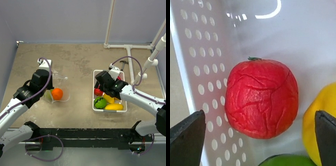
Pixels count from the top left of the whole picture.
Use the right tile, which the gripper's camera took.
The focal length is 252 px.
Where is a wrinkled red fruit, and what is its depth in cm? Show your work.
Location: (262, 99)
Edges: (259, 139), (264, 60)
Size in pixels = sqrt((264 - 259)^2 + (139 - 60)^2) = 79 px
Real size ≈ 6.3 cm
Distance from the camera = focal length * real size / size in pixels = 252 * 6.3 / 79 = 20.1 cm
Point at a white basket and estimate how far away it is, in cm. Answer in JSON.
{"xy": [187, 11], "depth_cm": 19.9}
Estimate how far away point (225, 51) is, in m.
0.252
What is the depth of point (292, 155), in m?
0.211
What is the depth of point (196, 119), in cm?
13.4
